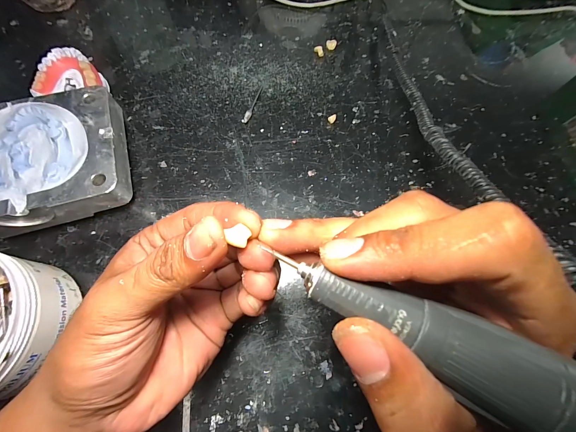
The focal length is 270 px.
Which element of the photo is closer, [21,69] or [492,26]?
[21,69]

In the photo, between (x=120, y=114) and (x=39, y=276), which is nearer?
(x=39, y=276)

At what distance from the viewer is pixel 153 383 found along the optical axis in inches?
5.23

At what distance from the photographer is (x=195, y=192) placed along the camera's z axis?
0.791 feet

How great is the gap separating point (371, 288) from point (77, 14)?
0.437 metres

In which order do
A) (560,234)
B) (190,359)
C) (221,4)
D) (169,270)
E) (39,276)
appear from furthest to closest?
(221,4)
(560,234)
(39,276)
(190,359)
(169,270)

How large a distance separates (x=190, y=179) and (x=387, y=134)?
7.88 inches

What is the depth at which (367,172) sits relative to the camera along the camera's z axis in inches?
10.10

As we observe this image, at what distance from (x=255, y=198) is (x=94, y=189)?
0.123m

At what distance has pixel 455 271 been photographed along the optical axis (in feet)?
0.232

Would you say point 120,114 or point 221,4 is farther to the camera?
point 221,4

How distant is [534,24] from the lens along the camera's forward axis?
0.334 m

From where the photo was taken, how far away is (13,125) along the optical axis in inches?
8.33

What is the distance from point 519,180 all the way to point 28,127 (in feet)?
1.435

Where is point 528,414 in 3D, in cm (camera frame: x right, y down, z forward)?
(6.3, 5.2, 7.0)

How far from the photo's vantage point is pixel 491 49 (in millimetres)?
315

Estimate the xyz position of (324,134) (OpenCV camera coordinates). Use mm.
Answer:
(37, -84, 270)

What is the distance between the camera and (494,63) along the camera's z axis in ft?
1.012

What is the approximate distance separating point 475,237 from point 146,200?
0.800ft

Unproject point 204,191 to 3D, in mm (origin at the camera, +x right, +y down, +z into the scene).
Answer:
(-76, -23, 242)

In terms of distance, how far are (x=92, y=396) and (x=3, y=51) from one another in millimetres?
384

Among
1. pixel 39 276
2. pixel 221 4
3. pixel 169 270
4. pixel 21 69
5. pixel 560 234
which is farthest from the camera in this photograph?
pixel 221 4

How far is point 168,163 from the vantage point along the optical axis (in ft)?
0.824
